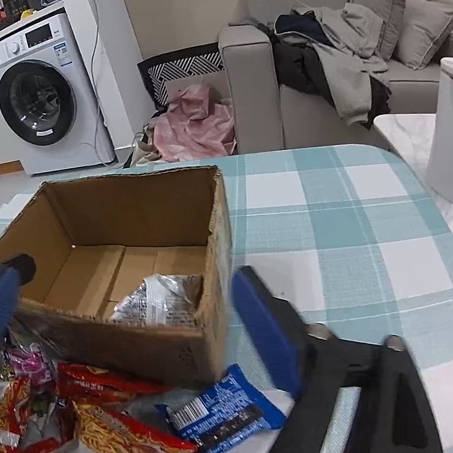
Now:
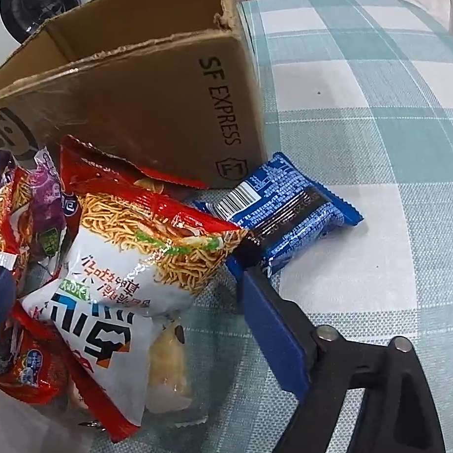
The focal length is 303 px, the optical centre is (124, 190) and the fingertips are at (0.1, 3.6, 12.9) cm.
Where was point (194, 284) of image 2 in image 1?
out of view
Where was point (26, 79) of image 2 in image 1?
[33, 304]
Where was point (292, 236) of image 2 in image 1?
[225, 444]
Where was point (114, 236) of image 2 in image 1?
out of view
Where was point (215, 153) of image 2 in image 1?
[179, 374]
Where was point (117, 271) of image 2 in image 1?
out of view
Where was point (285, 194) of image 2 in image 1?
[227, 412]
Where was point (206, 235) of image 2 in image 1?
out of view
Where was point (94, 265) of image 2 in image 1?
out of view
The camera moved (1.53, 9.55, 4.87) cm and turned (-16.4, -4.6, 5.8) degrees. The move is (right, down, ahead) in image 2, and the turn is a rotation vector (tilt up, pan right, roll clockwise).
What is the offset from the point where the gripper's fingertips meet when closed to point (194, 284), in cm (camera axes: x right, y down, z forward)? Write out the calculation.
In image 1: out of view, so can't triangulate
Depth by eye ~ 11.0 cm
Right of the camera ~ 2.7 cm
Down from the camera ~ 3.6 cm
From the fingertips = (right, down, depth) - fingertips = (2.7, 3.6, 11.0) - (0.1, 3.6, 12.9) = (2.6, 0.0, -1.9) cm
Would closing now pinch that exact spot? maybe
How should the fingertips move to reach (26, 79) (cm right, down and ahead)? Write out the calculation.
In image 1: (33, 304)
Lens distortion: too large to triangulate
Depth by eye ~ 17.2 cm
Right of the camera ~ -6.1 cm
Down from the camera ~ -6.9 cm
From the fingertips = (right, down, depth) - fingertips = (-6.1, -6.9, 17.2) - (0.1, 3.6, 12.9) = (-6.2, -10.5, 4.3) cm
Would closing now pinch that exact spot? no
